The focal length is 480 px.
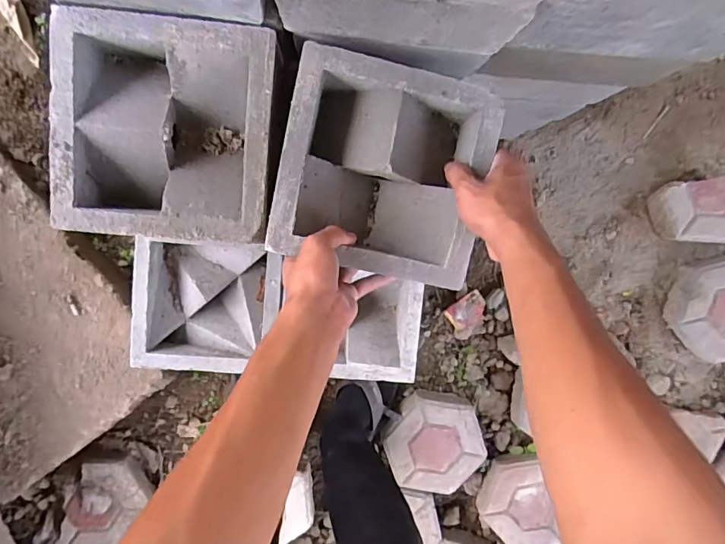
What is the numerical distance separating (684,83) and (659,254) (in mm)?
341

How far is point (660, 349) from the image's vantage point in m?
1.00

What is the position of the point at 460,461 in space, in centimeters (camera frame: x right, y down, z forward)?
(20.2, 39.2, 99.1)

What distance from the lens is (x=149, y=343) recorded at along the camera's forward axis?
67.6cm

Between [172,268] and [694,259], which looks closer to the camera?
[172,268]

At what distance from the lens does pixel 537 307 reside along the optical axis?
0.34 m

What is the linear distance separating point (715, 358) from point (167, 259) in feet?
3.38

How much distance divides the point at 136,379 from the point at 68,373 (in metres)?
0.11

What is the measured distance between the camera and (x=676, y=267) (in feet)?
3.19

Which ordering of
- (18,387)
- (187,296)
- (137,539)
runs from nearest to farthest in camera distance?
(137,539) → (187,296) → (18,387)

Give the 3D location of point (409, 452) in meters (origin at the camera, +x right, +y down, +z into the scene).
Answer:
(0.098, 0.371, 0.986)

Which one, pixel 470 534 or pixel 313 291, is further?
pixel 470 534

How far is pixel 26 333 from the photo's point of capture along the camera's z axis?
33.43 inches

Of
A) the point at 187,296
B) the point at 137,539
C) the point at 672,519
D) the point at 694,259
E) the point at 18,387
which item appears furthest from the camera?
the point at 694,259

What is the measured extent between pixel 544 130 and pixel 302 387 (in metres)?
0.81

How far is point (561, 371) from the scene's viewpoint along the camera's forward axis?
1.003ft

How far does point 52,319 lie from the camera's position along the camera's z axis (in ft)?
2.78

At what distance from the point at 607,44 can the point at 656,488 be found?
382 millimetres

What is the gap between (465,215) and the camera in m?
0.43

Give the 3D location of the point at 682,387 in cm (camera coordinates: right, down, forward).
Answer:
(67.0, 24.1, 100.5)

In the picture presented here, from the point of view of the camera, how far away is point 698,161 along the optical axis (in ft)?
3.14

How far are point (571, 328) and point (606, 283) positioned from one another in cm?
75.4

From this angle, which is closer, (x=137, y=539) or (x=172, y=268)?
(x=137, y=539)
